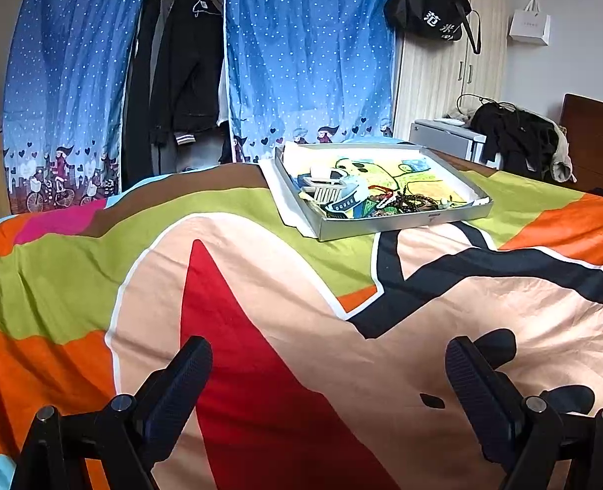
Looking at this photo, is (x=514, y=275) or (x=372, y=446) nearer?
(x=372, y=446)

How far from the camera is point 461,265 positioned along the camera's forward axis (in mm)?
399

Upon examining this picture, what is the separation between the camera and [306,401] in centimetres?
23.5

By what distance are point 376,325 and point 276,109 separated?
0.93 m

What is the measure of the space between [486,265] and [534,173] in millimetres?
773

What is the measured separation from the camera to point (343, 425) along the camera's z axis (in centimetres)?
21.3

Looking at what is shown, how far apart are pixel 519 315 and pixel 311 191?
335 millimetres

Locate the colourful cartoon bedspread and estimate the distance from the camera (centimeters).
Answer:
(275, 317), 32.1 centimeters

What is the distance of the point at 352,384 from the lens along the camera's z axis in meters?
0.25

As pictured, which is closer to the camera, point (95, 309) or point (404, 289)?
point (95, 309)

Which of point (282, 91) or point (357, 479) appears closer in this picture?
point (357, 479)

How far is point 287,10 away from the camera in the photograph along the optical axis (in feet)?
2.86

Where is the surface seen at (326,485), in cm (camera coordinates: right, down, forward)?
(1.4, 16.6, 16.1)

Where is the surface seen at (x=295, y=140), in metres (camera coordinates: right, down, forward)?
(-0.026, -0.397, 1.112)

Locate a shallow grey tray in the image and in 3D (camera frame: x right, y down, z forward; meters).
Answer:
(404, 224), at (0.147, -0.030, 0.420)

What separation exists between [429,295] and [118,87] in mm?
1110

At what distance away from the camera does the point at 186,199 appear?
16.67 inches

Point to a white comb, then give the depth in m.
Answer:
(332, 191), 0.411 m

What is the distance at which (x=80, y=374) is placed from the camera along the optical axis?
9.28 inches

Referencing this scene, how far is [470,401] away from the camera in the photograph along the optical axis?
79mm

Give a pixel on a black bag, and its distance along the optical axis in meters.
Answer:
(429, 17), 0.828 meters
